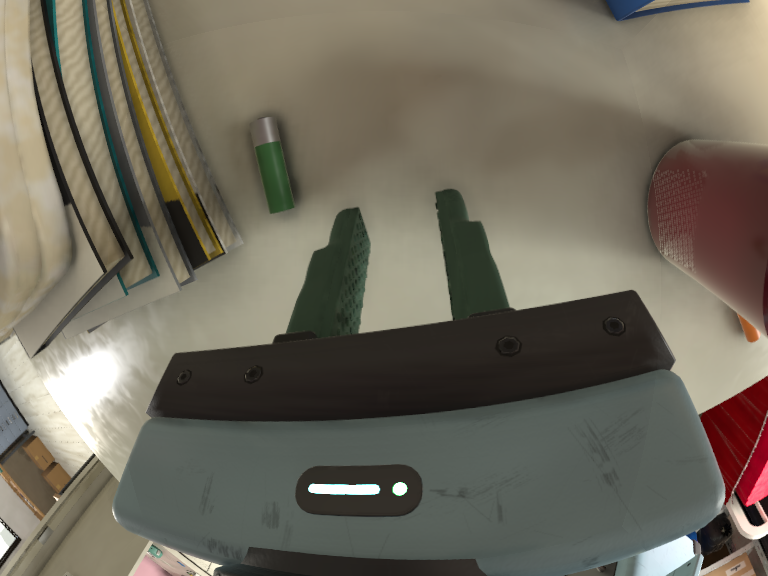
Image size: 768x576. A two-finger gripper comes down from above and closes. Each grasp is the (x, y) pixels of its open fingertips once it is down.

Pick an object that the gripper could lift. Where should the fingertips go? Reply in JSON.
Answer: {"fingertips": [[259, 111], [297, 218]]}

